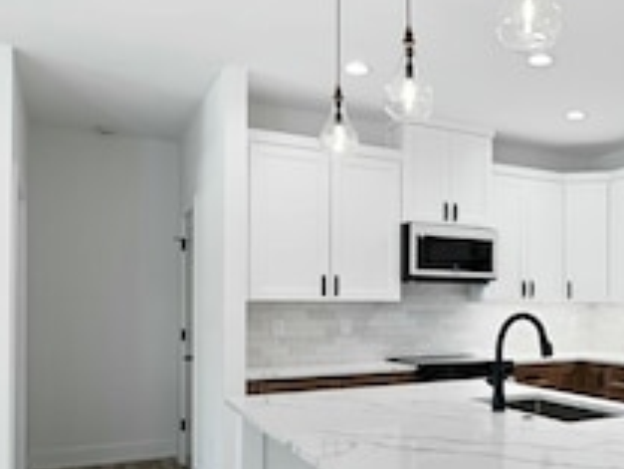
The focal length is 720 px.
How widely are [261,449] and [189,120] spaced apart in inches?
129

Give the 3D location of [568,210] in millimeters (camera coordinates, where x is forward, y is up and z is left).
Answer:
(5631, 211, -2092)

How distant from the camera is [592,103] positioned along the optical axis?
15.1 feet

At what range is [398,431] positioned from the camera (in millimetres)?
2157

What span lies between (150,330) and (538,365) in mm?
3199

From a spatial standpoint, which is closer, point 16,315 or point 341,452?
point 341,452

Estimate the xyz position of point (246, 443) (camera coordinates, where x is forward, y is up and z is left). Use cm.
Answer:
(311, -87, 23)

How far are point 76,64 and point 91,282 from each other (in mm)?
2187

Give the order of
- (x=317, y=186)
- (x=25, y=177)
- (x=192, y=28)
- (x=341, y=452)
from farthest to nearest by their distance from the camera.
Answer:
(x=25, y=177) → (x=317, y=186) → (x=192, y=28) → (x=341, y=452)

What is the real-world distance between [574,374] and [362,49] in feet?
9.59

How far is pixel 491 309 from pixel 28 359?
346cm

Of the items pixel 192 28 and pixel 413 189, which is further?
pixel 413 189

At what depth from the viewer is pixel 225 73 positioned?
452cm

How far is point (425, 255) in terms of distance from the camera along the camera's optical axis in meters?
5.02

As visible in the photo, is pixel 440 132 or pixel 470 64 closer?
pixel 470 64

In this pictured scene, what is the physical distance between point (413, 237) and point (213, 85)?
153 cm

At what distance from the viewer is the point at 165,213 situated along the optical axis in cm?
660

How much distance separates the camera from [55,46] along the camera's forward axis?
14.5 ft

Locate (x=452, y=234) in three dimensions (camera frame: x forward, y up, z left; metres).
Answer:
(5.14, 0.00, -1.02)

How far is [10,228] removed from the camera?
446 cm

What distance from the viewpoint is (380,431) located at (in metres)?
2.17

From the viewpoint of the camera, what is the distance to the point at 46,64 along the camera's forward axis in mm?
4762

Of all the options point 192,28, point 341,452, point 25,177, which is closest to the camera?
point 341,452
